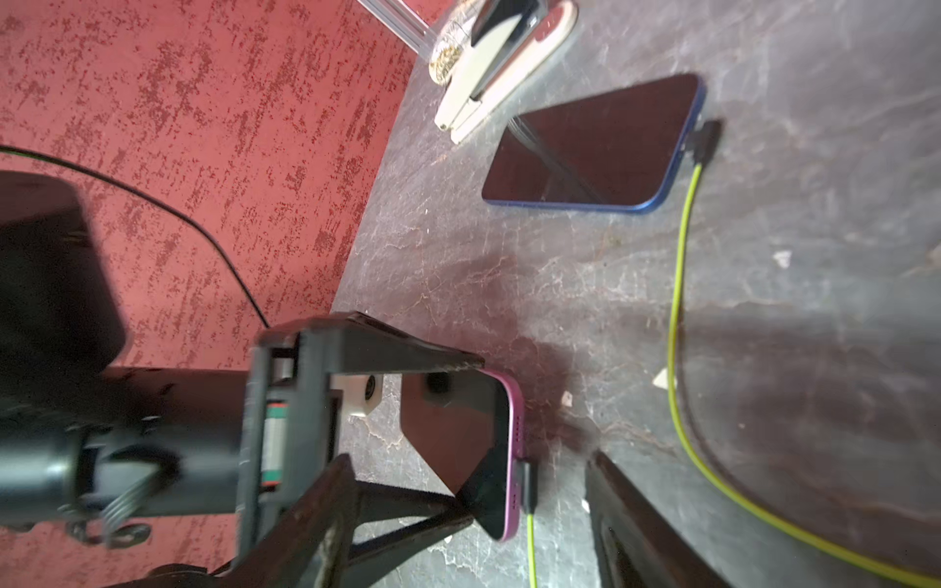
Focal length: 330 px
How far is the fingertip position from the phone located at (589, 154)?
18.1 cm

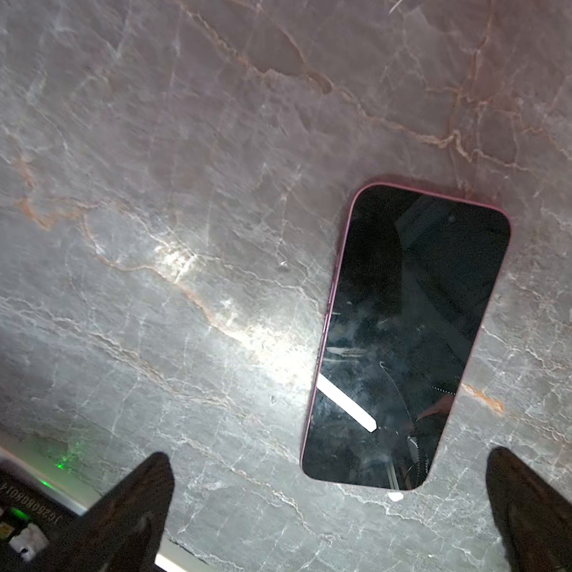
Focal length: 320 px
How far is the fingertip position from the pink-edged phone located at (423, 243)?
8.8 cm

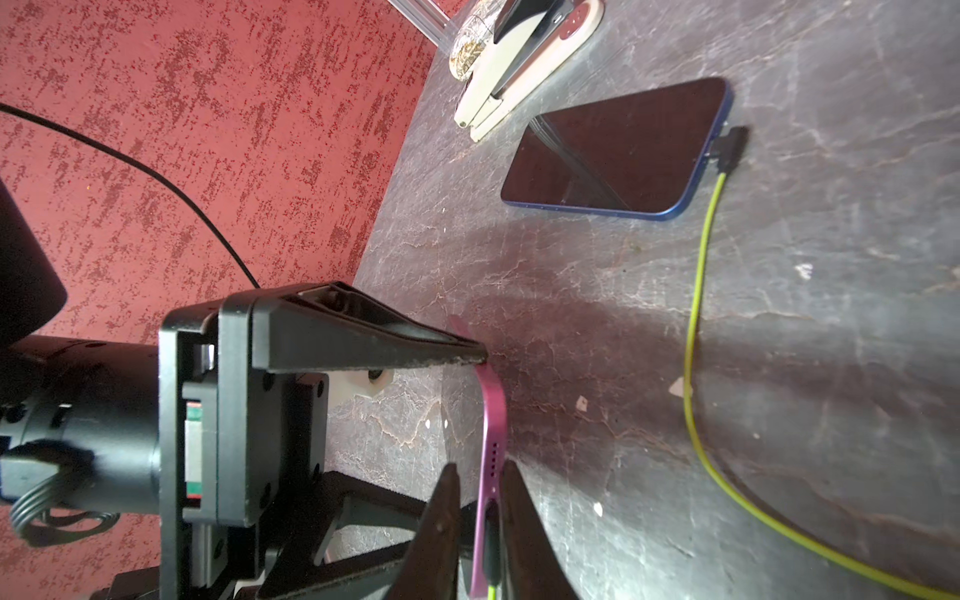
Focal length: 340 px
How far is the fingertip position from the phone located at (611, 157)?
18.5 cm

